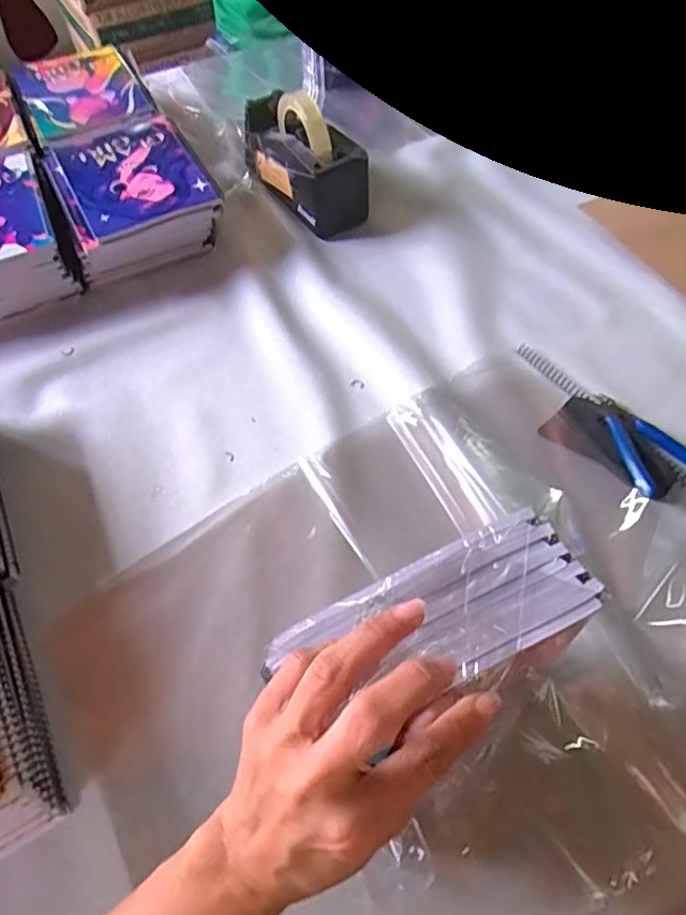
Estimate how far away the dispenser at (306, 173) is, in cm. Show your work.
Edge pixels: (246, 103), (366, 221)
Physical span: about 21.3 cm
Span in the image = sqrt((366 - 246)^2 + (221 - 103)^2) = 168 px
Focal length: about 600 px
Distance = focal length * physical span / span in the image = 600 * 21.3 / 168 = 76.1 cm
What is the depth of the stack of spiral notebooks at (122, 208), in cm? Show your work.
Edge pixels: (72, 236), (219, 187)
Physical span: about 19.2 cm
Span in the image = sqrt((219 - 72)^2 + (236 - 187)^2) = 155 px
Distance = focal length * physical span / span in the image = 600 * 19.2 / 155 = 74.3 cm
